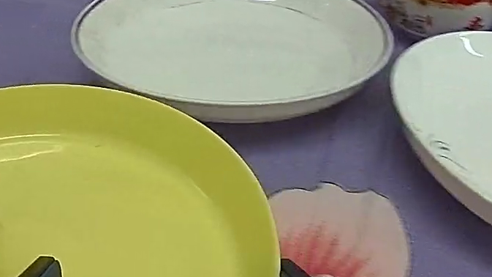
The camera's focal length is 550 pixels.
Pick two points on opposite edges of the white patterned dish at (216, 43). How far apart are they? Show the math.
True span ≈ 16.9 cm
Opposite edges: (72, 46), (392, 46)
Apparent span = 392 - 72 = 320 px
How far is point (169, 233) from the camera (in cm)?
16.2
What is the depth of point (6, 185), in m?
0.18
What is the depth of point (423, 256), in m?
0.19
